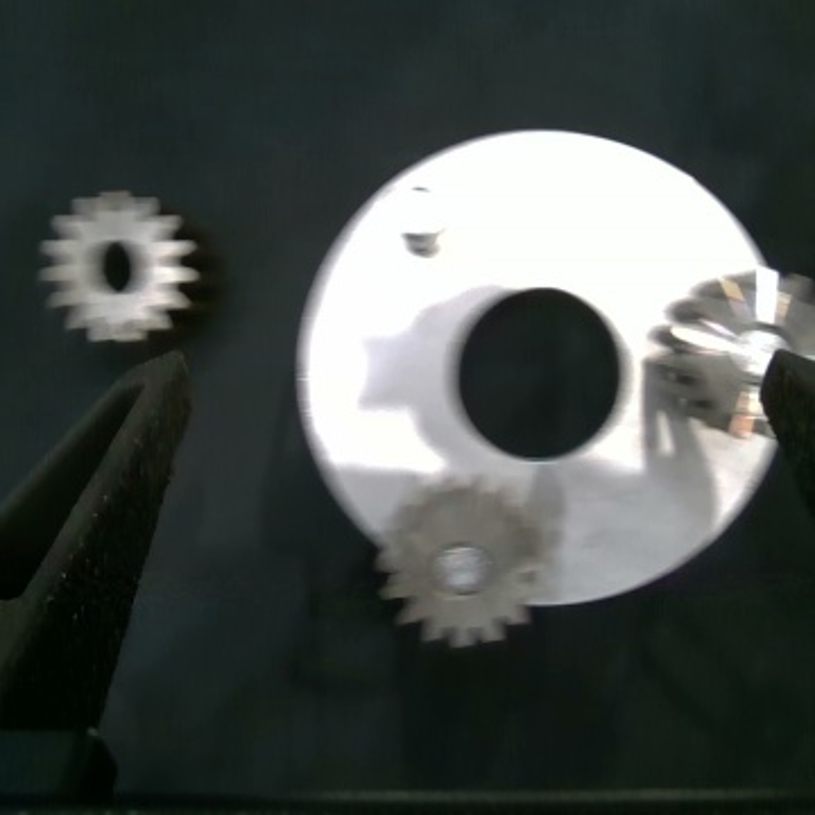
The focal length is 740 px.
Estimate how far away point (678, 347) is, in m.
0.197
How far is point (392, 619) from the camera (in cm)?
22.8
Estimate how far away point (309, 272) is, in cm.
22.0
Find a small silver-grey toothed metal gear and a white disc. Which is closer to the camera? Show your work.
Small silver-grey toothed metal gear: at (752, 315), depth ≈ 18.0 cm
White disc: at (558, 211), depth ≈ 20.4 cm
Compare the depths: 18.0 < 20.4
Answer: small silver-grey toothed metal gear
